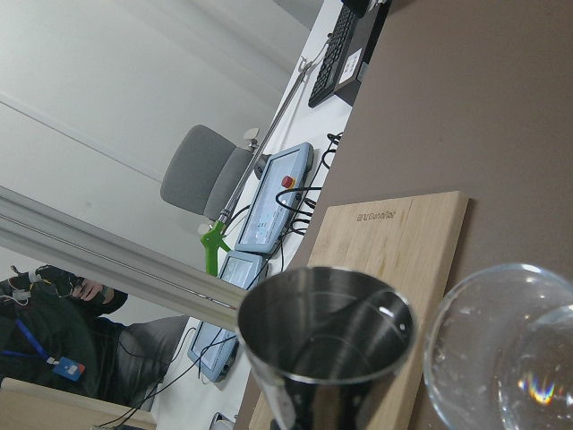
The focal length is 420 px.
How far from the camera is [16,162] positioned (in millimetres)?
2124

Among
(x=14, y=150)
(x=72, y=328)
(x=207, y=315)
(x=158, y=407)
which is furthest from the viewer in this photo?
(x=14, y=150)

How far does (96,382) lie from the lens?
1375 millimetres

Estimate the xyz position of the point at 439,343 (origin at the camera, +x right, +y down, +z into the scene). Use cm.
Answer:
(5.8, 4.8, 15.8)

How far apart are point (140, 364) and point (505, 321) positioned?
1402 mm

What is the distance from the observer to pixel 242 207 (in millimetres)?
1267

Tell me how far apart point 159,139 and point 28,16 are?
912 mm

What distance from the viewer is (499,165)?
0.420 metres

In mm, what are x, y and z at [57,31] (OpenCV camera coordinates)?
(-1254, -1016, 2267)

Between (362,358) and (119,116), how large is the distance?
248.4 centimetres

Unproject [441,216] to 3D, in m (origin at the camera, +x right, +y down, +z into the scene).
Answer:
(0.160, -0.001, 0.431)

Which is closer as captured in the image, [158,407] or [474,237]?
[474,237]

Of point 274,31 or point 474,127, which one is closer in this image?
point 474,127

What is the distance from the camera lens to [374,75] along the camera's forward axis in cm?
73.6

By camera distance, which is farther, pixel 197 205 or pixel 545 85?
pixel 197 205

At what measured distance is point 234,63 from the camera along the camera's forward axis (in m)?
2.693

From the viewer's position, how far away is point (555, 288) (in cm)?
13.5

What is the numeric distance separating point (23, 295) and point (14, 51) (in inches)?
67.94

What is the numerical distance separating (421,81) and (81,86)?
7.276ft

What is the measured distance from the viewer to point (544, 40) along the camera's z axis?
17.41 inches

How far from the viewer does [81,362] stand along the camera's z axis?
1.412 meters

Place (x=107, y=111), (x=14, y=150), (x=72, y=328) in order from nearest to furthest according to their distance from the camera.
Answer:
1. (x=72, y=328)
2. (x=14, y=150)
3. (x=107, y=111)

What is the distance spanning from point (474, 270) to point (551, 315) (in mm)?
259
